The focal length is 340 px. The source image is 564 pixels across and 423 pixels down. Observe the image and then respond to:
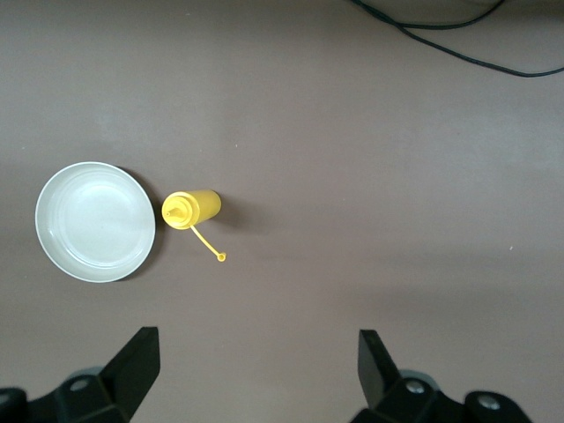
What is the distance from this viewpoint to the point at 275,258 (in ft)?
1.869

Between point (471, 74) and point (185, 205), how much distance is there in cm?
47.5

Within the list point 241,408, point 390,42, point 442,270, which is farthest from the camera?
point 241,408

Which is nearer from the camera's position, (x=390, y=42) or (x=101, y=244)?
(x=390, y=42)

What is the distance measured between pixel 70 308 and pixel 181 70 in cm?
45.2

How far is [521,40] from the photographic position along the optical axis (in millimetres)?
518

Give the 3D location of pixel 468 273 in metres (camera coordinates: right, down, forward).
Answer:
(0.306, 0.101, 0.562)

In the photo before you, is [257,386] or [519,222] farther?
[257,386]

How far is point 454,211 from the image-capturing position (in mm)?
552

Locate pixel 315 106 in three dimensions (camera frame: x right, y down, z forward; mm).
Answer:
(50, -169, 540)

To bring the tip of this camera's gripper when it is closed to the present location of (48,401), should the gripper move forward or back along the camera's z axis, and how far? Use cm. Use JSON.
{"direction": "back", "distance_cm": 6.2}

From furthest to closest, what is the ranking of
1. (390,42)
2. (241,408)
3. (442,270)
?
(241,408)
(442,270)
(390,42)

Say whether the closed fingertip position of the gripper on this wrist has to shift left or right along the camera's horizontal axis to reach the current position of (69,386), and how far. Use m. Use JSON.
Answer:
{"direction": "left", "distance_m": 0.055}

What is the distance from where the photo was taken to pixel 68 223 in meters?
0.566

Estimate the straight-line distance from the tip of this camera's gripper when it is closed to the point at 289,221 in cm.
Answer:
40.1

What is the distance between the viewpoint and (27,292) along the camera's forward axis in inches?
23.34

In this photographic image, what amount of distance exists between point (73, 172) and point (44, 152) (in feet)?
0.237

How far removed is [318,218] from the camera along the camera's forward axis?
1.836 feet

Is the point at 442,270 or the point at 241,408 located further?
the point at 241,408

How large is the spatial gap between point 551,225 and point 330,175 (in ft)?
1.210

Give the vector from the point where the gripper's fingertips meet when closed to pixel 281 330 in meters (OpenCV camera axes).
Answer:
(0.006, 0.141, 0.420)

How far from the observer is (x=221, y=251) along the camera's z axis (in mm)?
571

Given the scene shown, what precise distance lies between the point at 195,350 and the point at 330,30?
0.575 meters

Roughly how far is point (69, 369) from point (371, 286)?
556 mm

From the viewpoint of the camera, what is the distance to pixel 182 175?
0.560 m

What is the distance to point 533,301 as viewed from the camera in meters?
0.563

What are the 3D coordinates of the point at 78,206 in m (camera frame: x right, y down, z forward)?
(-0.342, -0.010, 0.563)
